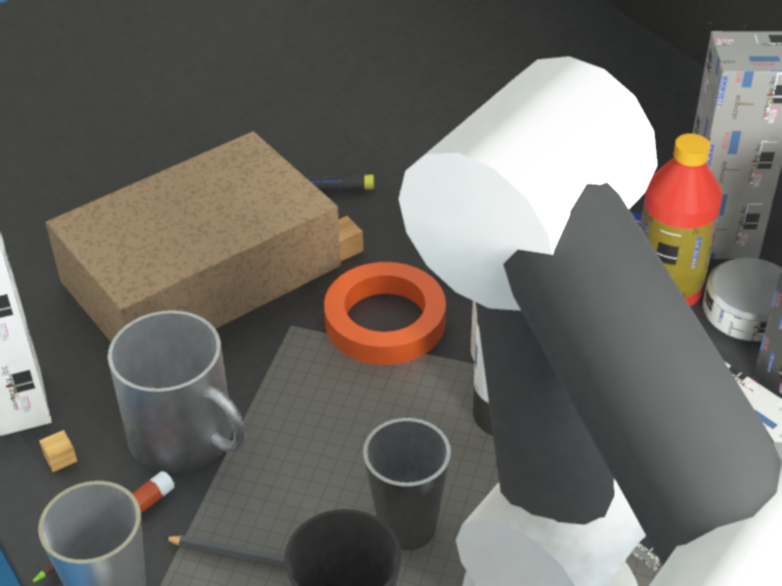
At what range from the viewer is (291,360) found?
1.205 m

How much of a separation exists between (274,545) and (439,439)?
0.541 feet

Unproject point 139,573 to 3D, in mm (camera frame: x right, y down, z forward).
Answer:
(-186, 208, 970)

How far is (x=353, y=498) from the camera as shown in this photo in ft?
3.578

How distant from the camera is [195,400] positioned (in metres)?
1.062

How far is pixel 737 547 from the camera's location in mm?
594

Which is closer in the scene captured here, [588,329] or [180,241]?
[588,329]

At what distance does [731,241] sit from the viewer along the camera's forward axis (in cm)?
128.3

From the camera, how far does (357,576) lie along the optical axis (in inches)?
39.27

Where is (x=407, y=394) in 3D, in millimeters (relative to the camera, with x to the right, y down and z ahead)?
(14, 91, 1174)

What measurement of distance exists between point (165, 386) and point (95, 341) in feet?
0.354

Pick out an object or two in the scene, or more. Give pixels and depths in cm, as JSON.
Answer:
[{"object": "box", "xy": [742, 134], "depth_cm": 119.3}, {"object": "can", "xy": [741, 297], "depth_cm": 121.0}]

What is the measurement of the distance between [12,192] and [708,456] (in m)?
0.961

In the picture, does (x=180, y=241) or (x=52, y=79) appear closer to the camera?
(x=180, y=241)

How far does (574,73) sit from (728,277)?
1.807 feet

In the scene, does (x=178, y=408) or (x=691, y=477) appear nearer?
(x=691, y=477)

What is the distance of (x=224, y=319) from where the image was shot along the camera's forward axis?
1238 millimetres

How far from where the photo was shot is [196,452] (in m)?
1.101
